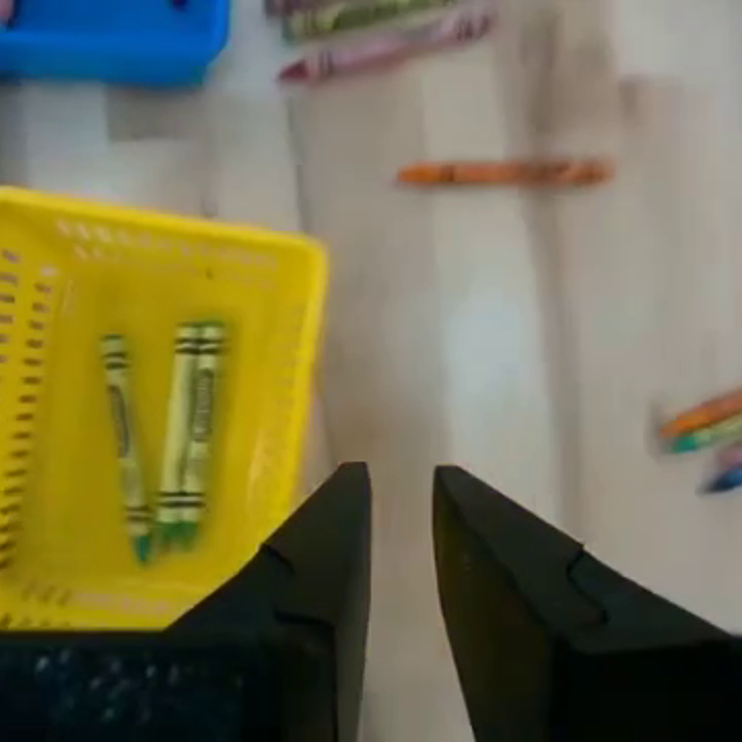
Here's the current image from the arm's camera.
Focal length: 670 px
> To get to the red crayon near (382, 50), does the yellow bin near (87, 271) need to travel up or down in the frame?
up
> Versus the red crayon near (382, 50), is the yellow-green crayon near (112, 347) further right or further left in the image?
left
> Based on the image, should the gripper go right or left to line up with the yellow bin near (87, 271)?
left
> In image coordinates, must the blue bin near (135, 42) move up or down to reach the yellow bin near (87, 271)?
down
